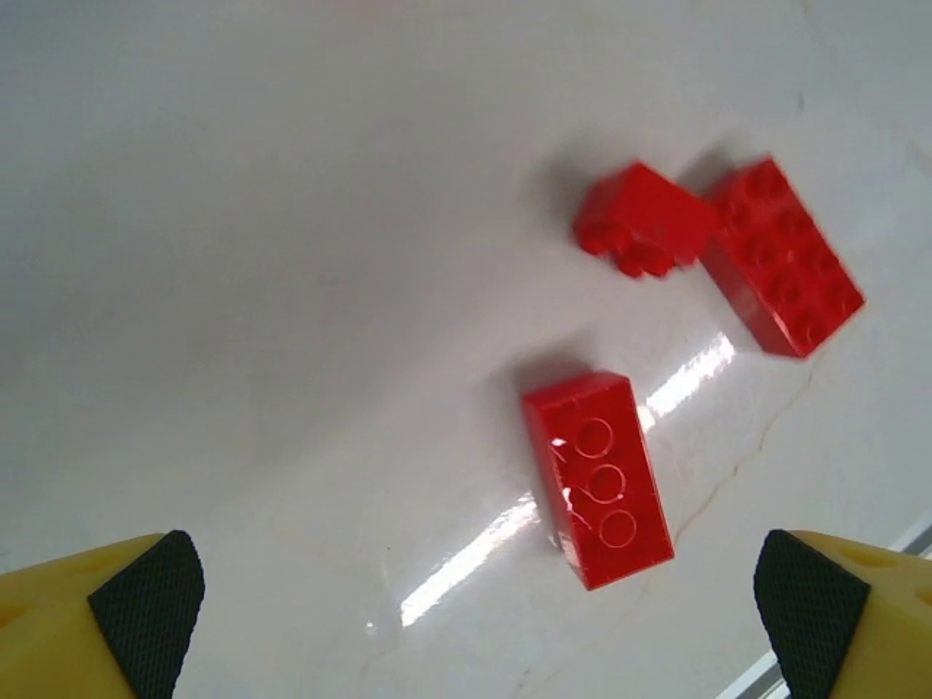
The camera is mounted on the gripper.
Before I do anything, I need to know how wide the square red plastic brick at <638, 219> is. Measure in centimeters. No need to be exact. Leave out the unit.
4
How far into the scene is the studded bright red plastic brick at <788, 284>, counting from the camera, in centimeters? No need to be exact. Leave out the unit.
19
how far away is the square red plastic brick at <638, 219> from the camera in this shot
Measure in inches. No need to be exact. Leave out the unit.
7
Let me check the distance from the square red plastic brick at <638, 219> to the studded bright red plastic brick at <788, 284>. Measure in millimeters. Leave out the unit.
64
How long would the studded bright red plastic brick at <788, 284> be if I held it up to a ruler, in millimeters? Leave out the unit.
64
